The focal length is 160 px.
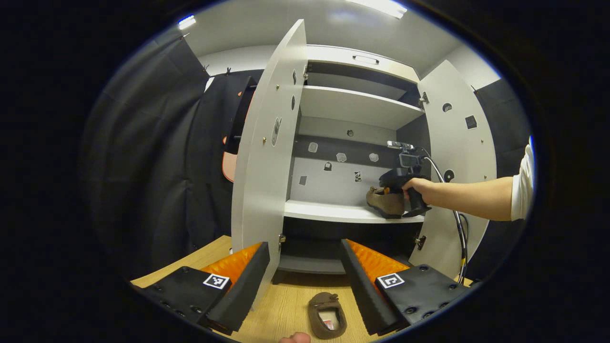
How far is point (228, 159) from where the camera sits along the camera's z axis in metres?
0.823

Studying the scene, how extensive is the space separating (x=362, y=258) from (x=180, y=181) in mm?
964

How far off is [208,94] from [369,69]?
1.025m

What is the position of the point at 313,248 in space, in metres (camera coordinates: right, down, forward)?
(0.036, 0.322, 0.515)

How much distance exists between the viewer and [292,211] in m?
0.422

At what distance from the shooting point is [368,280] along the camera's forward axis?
0.069 m

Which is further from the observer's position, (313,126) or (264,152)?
(313,126)

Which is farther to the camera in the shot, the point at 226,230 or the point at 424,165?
the point at 226,230

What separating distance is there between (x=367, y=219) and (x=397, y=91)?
68.7 cm

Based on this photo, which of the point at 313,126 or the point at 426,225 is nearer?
the point at 426,225

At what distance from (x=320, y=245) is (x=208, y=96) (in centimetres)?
121.7

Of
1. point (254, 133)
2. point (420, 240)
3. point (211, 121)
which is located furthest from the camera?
point (211, 121)

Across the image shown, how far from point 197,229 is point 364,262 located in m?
1.047

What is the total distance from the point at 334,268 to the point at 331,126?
2.232 feet

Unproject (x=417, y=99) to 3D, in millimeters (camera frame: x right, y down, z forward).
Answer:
(482, -359, 441)

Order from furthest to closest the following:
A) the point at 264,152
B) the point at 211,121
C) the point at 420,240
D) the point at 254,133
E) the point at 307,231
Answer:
the point at 211,121 → the point at 307,231 → the point at 420,240 → the point at 264,152 → the point at 254,133

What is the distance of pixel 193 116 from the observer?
0.702 meters

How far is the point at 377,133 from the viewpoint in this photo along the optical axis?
69.3cm

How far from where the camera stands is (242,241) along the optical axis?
0.449 feet

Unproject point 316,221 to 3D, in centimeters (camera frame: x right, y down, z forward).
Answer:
(5.3, 24.2, 65.3)

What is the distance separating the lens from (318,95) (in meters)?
0.503

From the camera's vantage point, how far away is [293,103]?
1.103ft

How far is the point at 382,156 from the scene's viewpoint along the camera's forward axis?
68.9cm
